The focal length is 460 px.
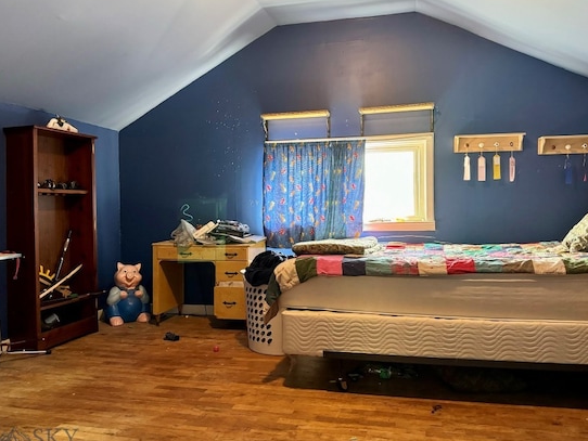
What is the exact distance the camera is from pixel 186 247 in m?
4.11

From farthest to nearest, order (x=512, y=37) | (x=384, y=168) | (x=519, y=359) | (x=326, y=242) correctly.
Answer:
(x=384, y=168)
(x=512, y=37)
(x=326, y=242)
(x=519, y=359)

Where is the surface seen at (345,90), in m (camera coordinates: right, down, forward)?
(0.48, -1.21, 4.23)

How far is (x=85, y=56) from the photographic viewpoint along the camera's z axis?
340 cm

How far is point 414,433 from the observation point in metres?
2.20

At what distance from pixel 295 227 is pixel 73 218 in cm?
200

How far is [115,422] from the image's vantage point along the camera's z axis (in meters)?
2.35

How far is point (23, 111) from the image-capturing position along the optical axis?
12.1 ft

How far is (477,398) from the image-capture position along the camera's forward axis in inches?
102

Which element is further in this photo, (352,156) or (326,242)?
(352,156)

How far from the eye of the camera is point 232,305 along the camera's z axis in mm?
3998

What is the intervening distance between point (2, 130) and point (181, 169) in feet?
5.30

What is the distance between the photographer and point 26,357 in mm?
3375

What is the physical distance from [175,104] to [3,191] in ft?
5.95

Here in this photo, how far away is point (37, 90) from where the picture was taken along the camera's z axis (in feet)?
11.6

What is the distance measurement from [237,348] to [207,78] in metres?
2.65

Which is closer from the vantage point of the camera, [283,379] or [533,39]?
[283,379]

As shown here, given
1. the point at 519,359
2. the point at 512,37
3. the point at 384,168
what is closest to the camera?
the point at 519,359

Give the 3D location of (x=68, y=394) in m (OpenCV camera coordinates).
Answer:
(-1.31, 1.01, 2.69)

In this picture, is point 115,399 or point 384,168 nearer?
point 115,399

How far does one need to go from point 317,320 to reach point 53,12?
2.50m

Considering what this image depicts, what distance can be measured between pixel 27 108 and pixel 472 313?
3.68m

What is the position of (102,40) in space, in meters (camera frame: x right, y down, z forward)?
(-1.39, -1.31, 3.29)
